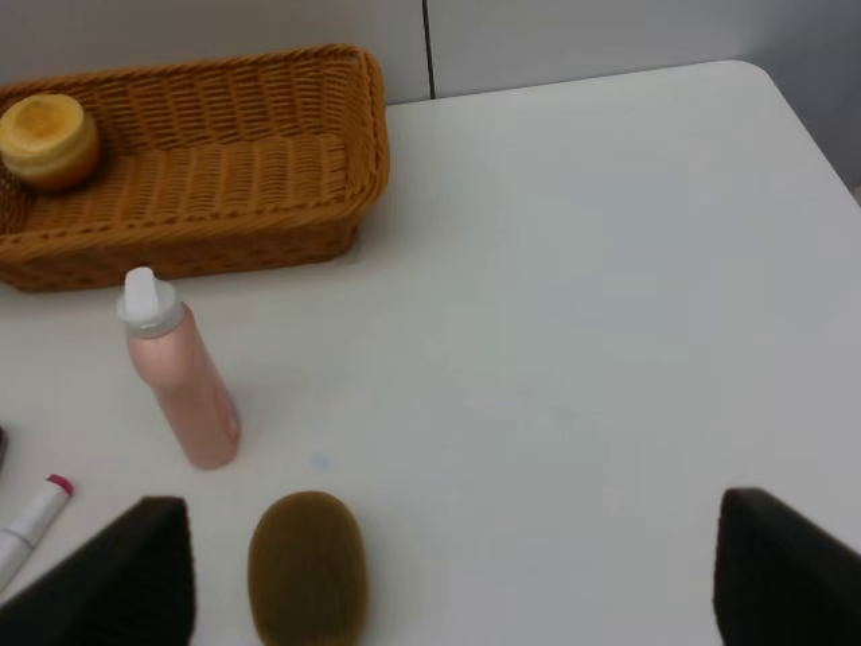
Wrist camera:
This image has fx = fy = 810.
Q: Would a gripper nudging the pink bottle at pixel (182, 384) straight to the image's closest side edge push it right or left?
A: left
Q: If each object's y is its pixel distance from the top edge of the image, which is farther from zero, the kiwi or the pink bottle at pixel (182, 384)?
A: the kiwi
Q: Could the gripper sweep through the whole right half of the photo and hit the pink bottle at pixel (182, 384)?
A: no
